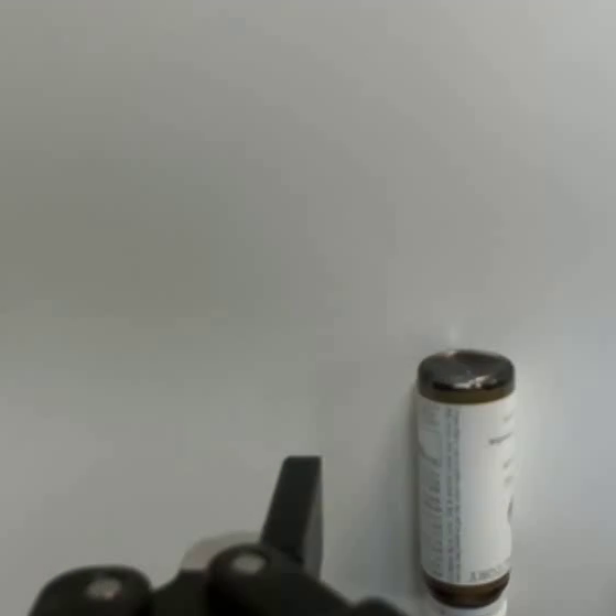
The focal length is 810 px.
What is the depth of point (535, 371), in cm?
20.6
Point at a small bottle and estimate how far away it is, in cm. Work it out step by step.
Pixel: (467, 464)
Opposite edges: (419, 501), (512, 500)
Span in pixels = √((512 - 419)² + (501 - 500)²) = 93 px
Real span ≈ 2.3 cm
Distance = focal length × real span / span in pixels = 810 × 2.3 / 93 = 20.0 cm
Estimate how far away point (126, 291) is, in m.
0.202
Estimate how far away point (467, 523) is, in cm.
19.6
